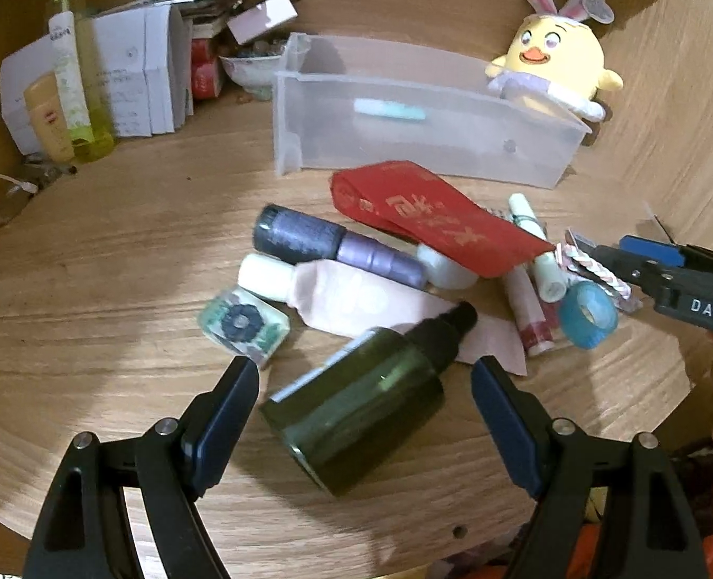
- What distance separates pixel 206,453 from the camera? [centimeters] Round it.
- 7 cm
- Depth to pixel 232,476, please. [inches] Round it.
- 4 in
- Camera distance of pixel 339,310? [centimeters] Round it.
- 15 cm
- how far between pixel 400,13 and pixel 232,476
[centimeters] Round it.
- 50 cm
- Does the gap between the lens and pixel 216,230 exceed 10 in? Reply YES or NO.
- NO
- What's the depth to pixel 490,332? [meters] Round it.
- 0.16 m
